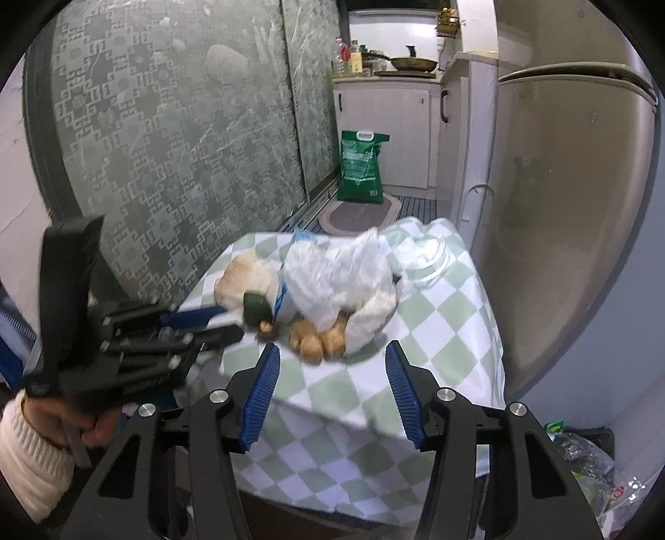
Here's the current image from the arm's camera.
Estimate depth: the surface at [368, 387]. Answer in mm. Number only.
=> 149
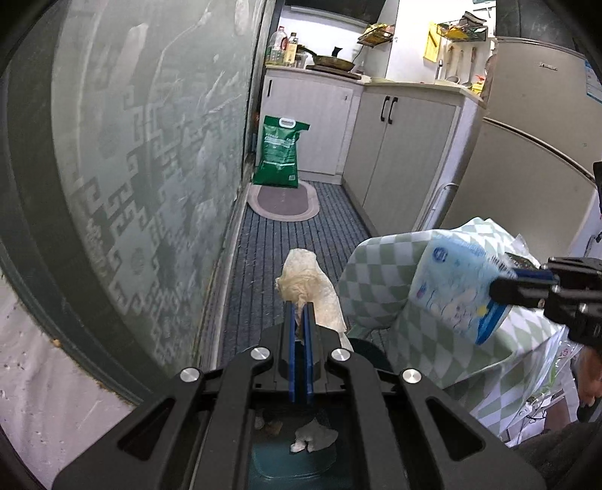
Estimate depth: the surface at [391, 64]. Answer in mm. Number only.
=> 996
